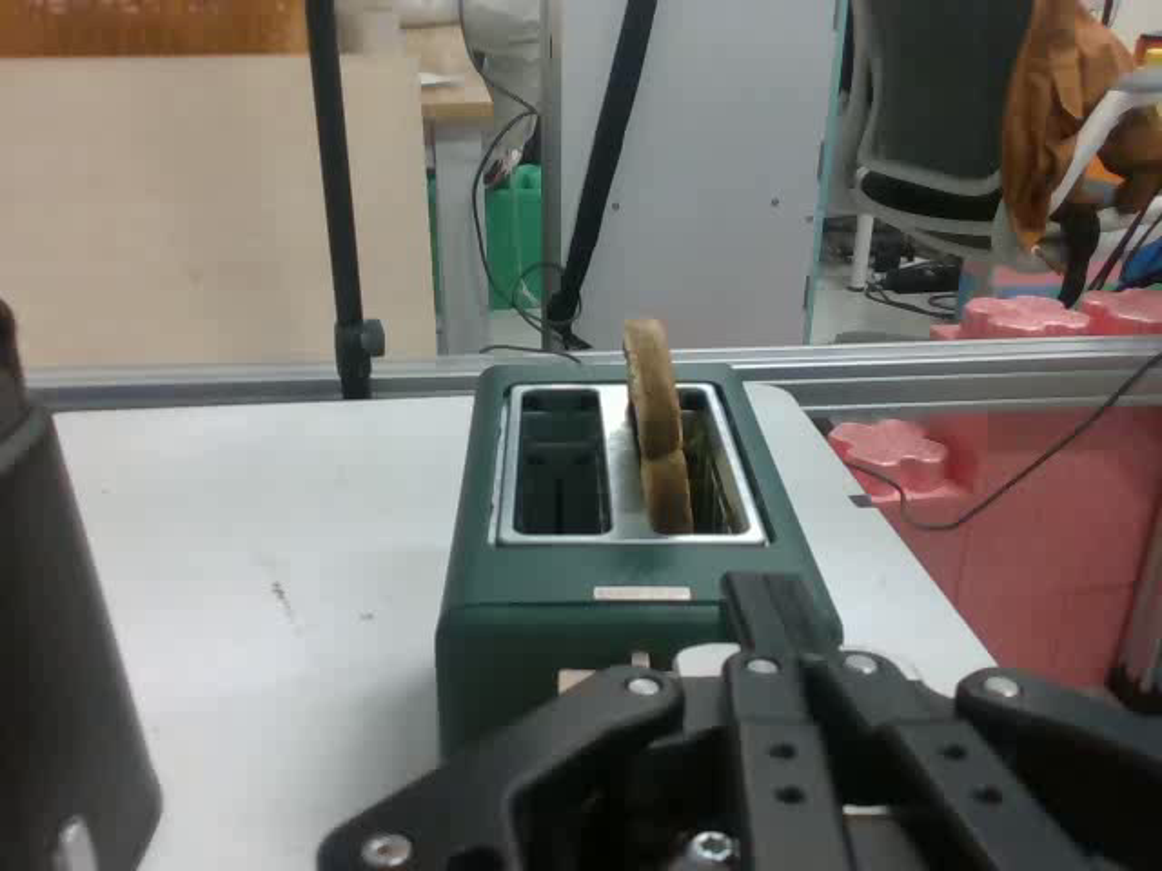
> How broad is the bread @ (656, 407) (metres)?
That'd be about 0.015 metres.
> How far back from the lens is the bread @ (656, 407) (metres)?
Somewhere near 0.366 metres.
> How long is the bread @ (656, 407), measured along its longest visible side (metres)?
Approximately 0.075 metres.
